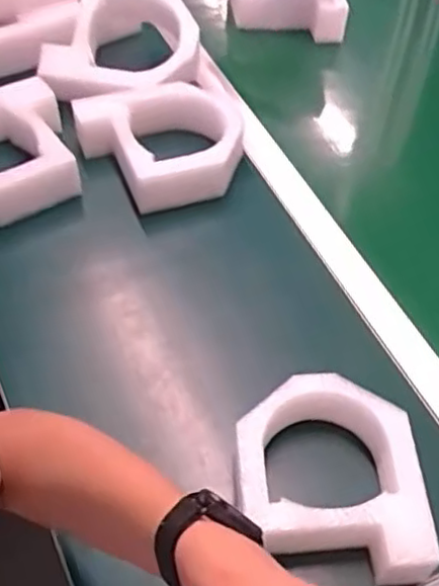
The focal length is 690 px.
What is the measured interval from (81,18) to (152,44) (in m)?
0.086

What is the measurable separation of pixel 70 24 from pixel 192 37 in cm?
14.2

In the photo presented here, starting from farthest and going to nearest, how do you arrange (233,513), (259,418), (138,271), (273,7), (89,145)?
(273,7)
(89,145)
(138,271)
(259,418)
(233,513)

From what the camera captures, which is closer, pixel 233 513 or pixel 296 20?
pixel 233 513

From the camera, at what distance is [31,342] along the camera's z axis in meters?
0.693

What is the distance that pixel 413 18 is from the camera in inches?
49.99

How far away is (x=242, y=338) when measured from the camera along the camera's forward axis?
2.309 feet

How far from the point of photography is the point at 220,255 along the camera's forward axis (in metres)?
0.717

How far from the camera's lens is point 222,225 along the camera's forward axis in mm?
727

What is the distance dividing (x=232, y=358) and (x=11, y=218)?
0.876 ft

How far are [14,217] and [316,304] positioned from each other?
0.320m

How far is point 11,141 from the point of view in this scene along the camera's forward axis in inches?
31.14

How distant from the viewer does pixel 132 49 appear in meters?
0.894

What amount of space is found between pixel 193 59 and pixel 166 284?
0.958 feet

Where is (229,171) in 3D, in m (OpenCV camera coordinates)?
(0.012, -0.124, 0.756)

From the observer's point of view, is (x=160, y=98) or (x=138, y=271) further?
(x=160, y=98)

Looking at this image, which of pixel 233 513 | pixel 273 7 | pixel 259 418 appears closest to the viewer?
pixel 233 513

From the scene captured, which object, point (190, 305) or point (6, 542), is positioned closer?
point (190, 305)

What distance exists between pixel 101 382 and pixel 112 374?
17mm

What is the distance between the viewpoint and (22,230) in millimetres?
719

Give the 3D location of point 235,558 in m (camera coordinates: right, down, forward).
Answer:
(0.006, 0.113, 0.283)

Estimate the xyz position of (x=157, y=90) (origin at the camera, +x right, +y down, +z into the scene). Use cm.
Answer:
(-6.6, -21.8, 81.0)

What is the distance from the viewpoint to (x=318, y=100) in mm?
1079
